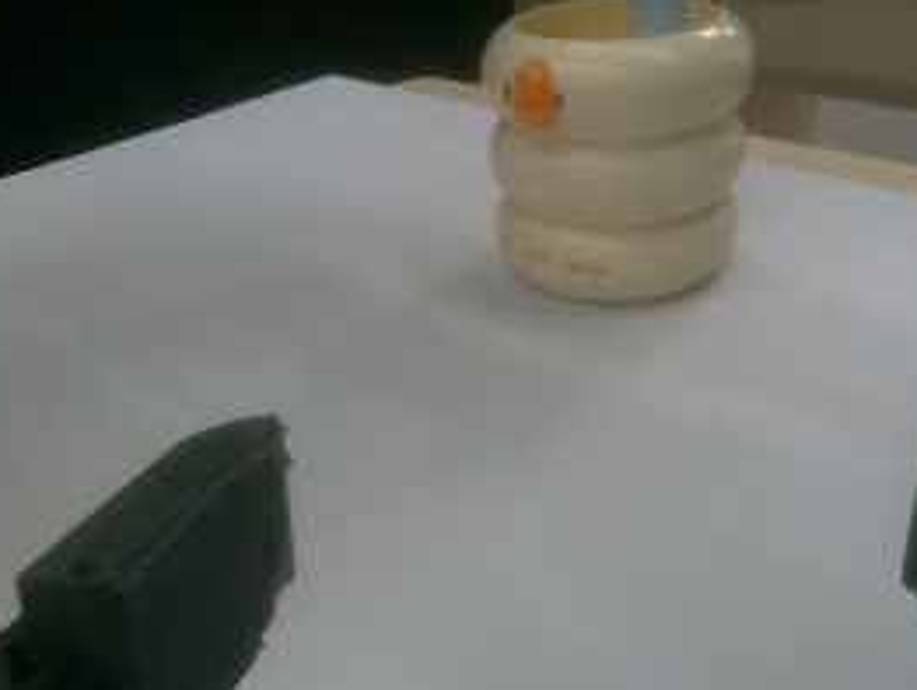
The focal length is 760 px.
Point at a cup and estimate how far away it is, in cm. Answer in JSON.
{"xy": [617, 134], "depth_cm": 26.3}
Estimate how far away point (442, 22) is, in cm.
111.5
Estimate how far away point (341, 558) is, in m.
0.213
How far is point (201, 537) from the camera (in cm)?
7.2
